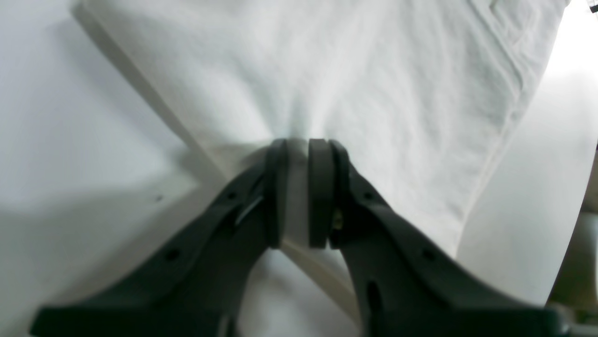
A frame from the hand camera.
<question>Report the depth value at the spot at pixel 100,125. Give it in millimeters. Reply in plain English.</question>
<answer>The z-distance from the camera to the spot at pixel 100,125 is 92 mm.</answer>
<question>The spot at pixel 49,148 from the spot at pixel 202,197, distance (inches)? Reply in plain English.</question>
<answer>Straight-line distance, the spot at pixel 49,148 to the spot at pixel 202,197: 2.1 in.</answer>
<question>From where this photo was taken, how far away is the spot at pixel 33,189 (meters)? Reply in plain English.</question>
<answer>The distance between the lens and the spot at pixel 33,189 is 0.083 m.</answer>
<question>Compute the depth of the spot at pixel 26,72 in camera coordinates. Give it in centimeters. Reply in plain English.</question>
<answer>The spot at pixel 26,72 appears at a camera distance of 8.3 cm.</answer>
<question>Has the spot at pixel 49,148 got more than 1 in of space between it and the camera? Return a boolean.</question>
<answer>True</answer>
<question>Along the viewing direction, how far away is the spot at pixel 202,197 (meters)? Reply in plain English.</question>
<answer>The distance between the lens and the spot at pixel 202,197 is 0.105 m.</answer>
